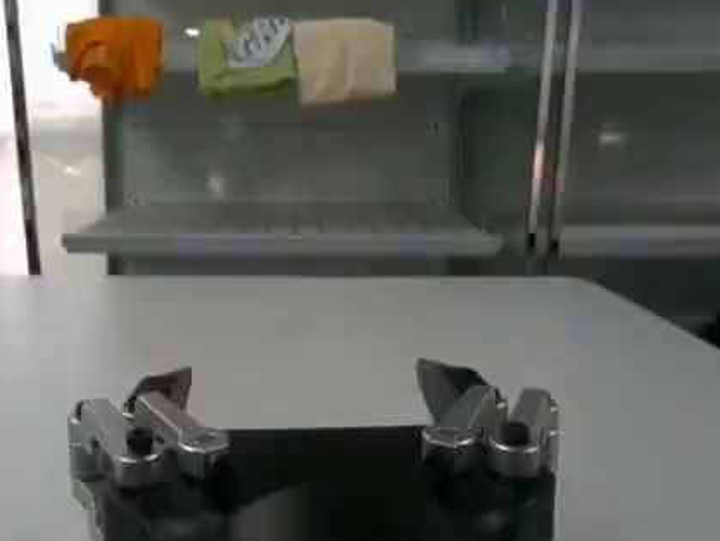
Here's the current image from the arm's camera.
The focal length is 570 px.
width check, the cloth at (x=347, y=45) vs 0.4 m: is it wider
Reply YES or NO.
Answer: NO
